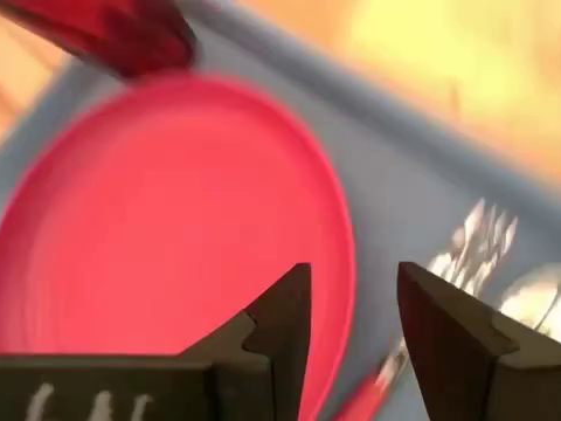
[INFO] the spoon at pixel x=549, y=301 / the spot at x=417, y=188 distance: 0.079m
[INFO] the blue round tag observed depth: not found
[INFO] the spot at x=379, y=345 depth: 0.182m
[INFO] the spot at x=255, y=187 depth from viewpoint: 0.227m
